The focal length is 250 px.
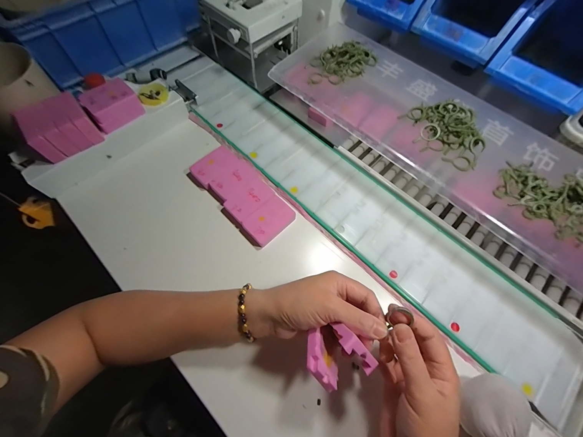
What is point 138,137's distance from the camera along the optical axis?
42.3 centimetres

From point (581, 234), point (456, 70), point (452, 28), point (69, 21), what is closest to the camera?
point (581, 234)

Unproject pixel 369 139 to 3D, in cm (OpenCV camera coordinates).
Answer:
(10.5, -10.6, 34.2)

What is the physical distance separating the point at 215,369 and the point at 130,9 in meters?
0.61

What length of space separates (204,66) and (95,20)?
18.1cm

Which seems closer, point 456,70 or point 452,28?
point 452,28

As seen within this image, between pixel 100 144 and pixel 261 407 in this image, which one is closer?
pixel 261 407

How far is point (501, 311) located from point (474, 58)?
343 millimetres

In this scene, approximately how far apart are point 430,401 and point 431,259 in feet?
0.65

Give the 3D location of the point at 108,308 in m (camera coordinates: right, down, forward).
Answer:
(-0.194, 0.096, 0.271)

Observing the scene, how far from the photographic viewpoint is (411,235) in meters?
0.38

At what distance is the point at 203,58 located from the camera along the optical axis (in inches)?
21.54

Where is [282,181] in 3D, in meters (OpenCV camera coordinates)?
(-0.015, -0.060, 0.411)

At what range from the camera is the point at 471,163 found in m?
0.31

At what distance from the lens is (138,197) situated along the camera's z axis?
19.39 inches

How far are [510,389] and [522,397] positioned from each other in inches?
0.46

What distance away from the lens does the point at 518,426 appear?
24.2 cm

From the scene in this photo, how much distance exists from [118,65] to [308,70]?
1.340 feet

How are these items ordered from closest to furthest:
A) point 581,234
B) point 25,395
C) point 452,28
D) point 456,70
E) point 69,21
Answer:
1. point 25,395
2. point 581,234
3. point 452,28
4. point 69,21
5. point 456,70

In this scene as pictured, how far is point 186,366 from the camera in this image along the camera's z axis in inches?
11.85

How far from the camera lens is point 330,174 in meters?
0.42

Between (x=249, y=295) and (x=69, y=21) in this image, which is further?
(x=69, y=21)

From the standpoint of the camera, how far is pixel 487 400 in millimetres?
255
